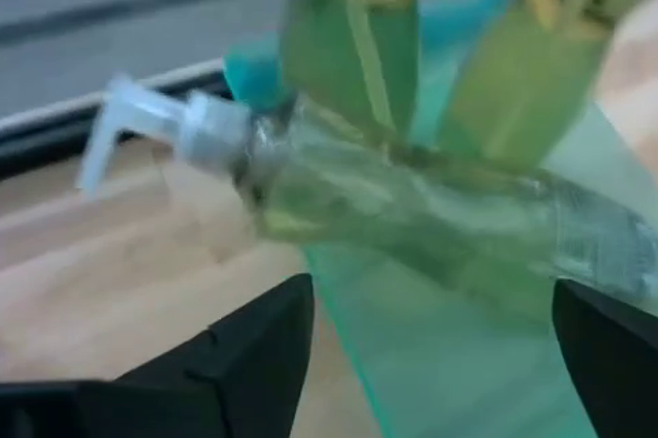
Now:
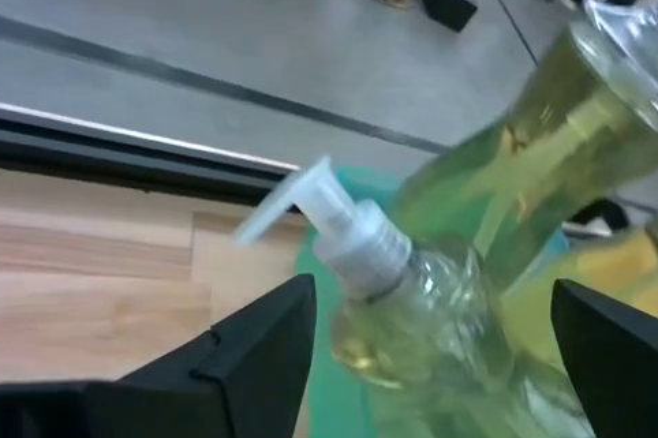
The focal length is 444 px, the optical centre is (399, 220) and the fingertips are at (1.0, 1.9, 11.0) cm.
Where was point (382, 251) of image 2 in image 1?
[218, 133]
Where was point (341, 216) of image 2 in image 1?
[168, 122]
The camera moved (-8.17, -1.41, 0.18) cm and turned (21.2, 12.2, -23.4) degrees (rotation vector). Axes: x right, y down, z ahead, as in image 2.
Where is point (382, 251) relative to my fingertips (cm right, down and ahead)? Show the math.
In image 1: (218, 133)
Lens distortion: small
Corrected for the turn = (218, 133) rotated by (-21.2, -12.2, 23.4) degrees = (128, 204)
Disparity in x = 128 − 382 = -254 px
Pixels from centre = 128 − 399 = -271 px
Depth = (focal length × move right − pixels from centre × move ahead) ÷ disparity = (444 × (-8.17) − (-271) × 0.18) ÷ (-254) = (-3627.48 − (-48.78)) ÷ (-254) = -3578.7 ÷ (-254) = 14.1 cm
Right of the camera = (x − centre x) × depth ÷ focal length = (382 − 399) × 14.1 ÷ 444 = -0.5 cm
Down from the camera = (y − centre y) × depth ÷ focal length = (251 − 220) × 14.1 ÷ 444 = 1.0 cm
Offset = (right, down, depth) − fingertips = (-0.5, 1.0, 14.1) − (1.0, 1.9, 11.0) = (-1.5, -0.9, 3.1) cm
Is that point where the fingertips would close? no
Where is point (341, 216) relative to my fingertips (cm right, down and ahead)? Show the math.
In image 1: (168, 122)
Lens distortion: small
Corrected for the turn = (168, 122) rotated by (-21.2, -12.2, 23.4) degrees = (82, 171)
Disparity in x = 82 − 341 = -259 px
Pixels from centre = 82 − 399 = -317 px
Depth = (focal length × move right − pixels from centre × move ahead) ÷ disparity = (444 × (-8.17) − (-317) × 0.18) ÷ (-259) = (-3627.48 − (-57.06)) ÷ (-259) = -3570.42 ÷ (-259) = 13.8 cm
Right of the camera = (x − centre x) × depth ÷ focal length = (341 − 399) × 13.8 ÷ 444 = -1.8 cm
Down from the camera = (y − centre y) × depth ÷ focal length = (216 − 220) × 13.8 ÷ 444 = -0.1 cm
Offset = (right, down, depth) − fingertips = (-1.8, -0.1, 13.8) − (1.0, 1.9, 11.0) = (-2.8, -2.0, 2.8) cm
Is that point where the fingertips would close? no
